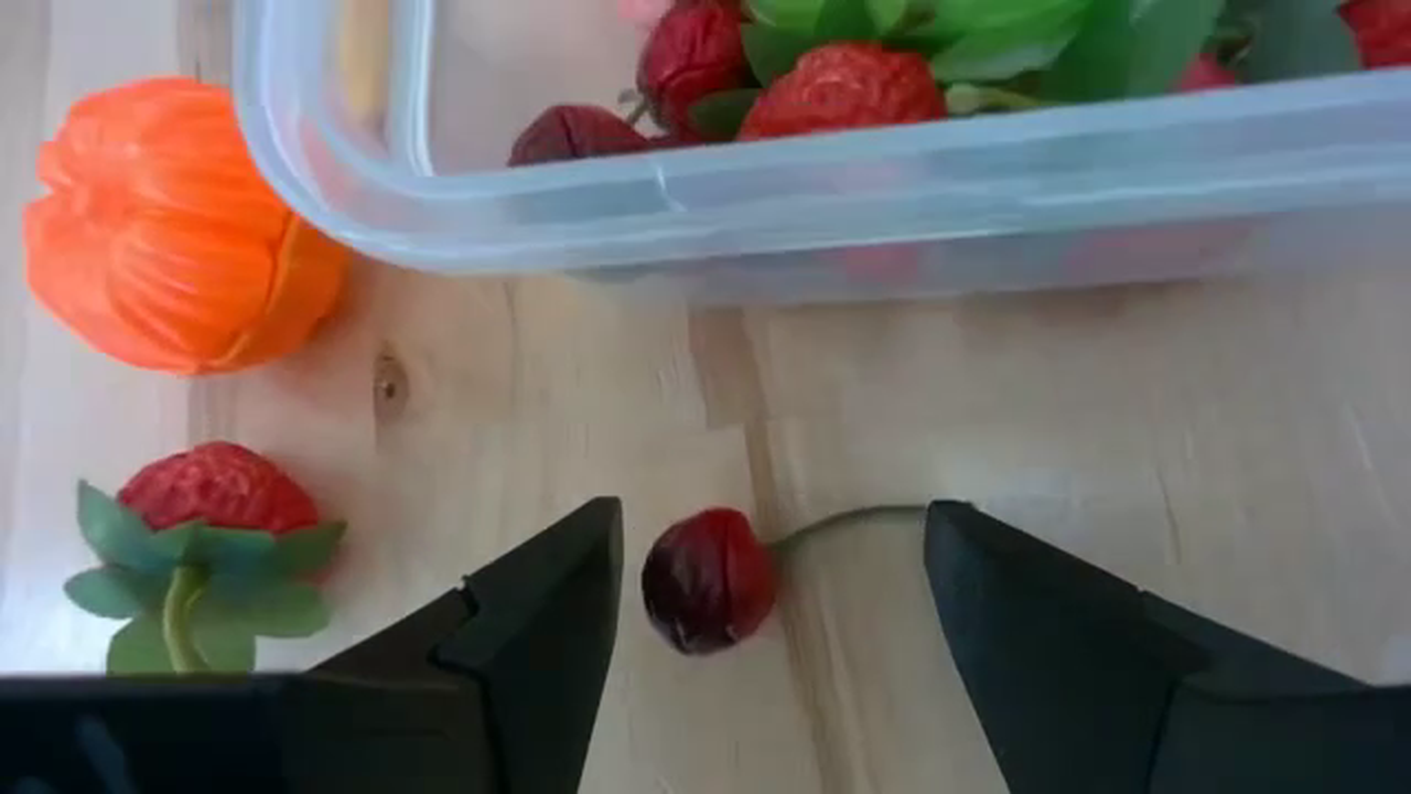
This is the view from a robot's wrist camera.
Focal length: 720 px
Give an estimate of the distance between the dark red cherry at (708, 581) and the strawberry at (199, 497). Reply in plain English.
Looks like 8.2 centimeters.

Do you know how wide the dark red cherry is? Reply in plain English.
I'd put it at 2.1 centimeters.

